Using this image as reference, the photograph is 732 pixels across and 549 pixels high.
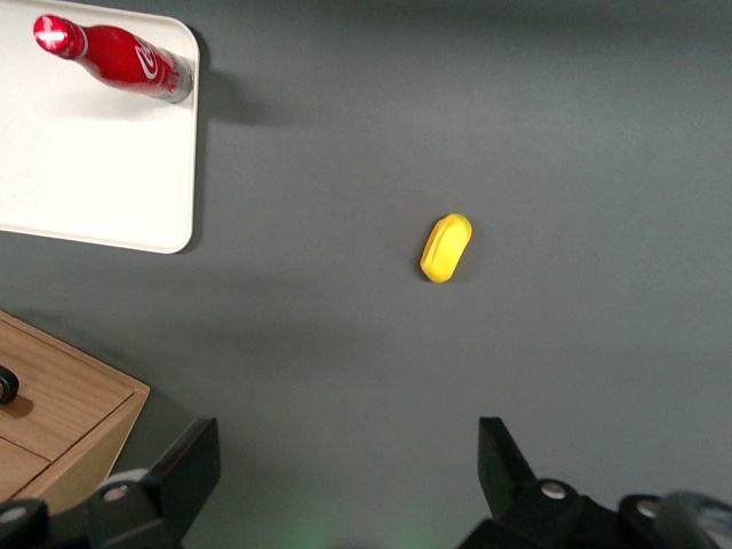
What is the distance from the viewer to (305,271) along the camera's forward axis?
0.551m

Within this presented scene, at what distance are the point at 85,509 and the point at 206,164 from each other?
1.580 feet

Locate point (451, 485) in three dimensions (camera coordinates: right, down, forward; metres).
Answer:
(0.114, 0.300, 0.624)

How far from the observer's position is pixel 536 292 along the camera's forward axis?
0.553m

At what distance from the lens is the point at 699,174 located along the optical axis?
1.693ft

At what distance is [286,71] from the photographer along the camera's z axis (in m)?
0.495

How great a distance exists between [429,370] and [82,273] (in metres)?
0.462

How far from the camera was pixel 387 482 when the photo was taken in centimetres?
62.4

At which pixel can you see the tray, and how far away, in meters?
(79, 182), 0.526 meters

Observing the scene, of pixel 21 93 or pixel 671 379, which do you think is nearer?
pixel 21 93

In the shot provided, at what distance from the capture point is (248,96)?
1.647 feet

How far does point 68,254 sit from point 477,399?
1.838ft

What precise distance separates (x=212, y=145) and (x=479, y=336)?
404 millimetres

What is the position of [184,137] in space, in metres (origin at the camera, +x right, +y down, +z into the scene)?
(-0.218, -0.160, 0.512)

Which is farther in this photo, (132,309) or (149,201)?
(132,309)

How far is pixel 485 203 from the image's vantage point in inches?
20.75

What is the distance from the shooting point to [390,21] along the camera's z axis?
0.481m

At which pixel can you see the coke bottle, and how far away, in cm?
(113, 60), 37.8 cm

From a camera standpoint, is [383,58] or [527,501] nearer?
[527,501]
